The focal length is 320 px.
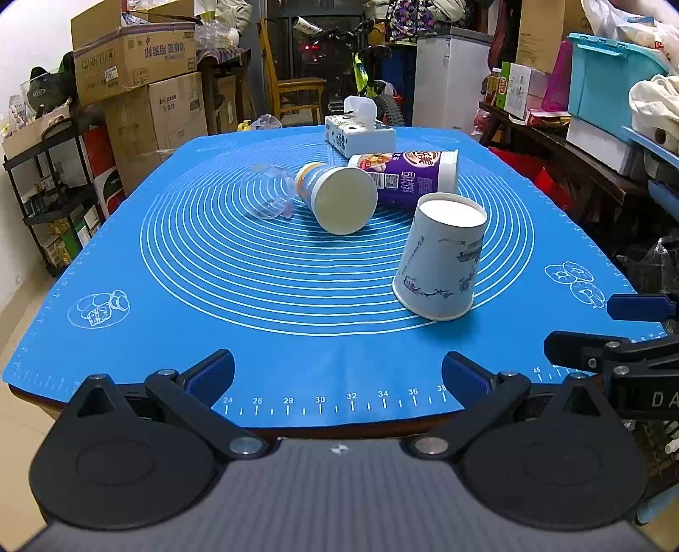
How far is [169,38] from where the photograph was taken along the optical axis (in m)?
0.778

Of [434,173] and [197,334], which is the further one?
[434,173]

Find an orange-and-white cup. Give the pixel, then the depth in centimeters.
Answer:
(335, 198), 29.6 centimeters

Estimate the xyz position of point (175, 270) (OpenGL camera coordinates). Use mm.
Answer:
(-162, 7, -281)

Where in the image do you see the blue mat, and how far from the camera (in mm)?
[191, 276], 275 mm

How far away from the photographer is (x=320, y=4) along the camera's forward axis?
7.271 feet

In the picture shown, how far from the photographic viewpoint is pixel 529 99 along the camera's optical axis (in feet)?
2.768

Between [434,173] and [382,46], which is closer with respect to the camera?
[434,173]

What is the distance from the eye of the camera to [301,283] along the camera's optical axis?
0.268 m

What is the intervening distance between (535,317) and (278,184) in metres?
0.355

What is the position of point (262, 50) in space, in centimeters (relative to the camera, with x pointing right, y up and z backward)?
(-52.0, 151.6, -169.0)

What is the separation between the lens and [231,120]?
1596 millimetres

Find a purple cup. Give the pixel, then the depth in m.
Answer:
(408,176), 0.319 m

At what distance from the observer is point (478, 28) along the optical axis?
1534mm

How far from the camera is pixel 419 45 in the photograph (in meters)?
1.579

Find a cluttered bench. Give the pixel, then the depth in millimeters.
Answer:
[581,160], 623 millimeters

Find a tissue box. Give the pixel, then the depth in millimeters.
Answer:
(361, 134), 473 millimeters

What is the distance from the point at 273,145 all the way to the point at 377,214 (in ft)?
1.111

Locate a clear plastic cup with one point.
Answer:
[267, 193]

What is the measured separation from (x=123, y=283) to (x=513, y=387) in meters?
0.329

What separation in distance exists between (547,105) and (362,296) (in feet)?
3.397

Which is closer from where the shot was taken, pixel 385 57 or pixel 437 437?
pixel 437 437

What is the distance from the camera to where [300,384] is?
0.193 m
